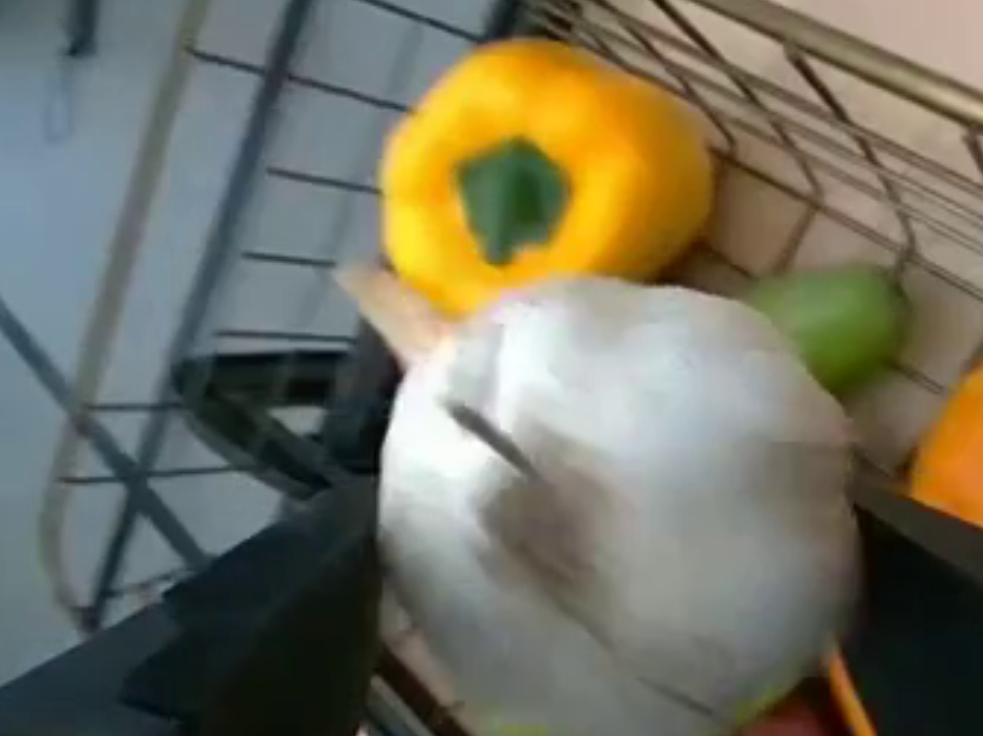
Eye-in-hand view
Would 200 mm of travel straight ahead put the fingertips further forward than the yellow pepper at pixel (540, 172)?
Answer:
Yes
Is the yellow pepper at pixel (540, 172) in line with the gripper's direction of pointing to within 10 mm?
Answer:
No
